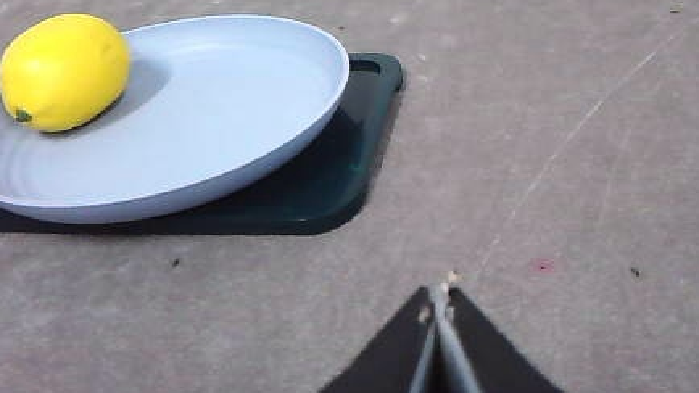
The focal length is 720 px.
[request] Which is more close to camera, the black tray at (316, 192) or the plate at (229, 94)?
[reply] The black tray.
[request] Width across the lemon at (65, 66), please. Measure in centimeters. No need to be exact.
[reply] Around 7 centimeters.
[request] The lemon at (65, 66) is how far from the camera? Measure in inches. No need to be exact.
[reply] Around 15 inches.
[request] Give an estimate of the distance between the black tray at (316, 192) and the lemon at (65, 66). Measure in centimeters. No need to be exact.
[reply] Around 15 centimeters.
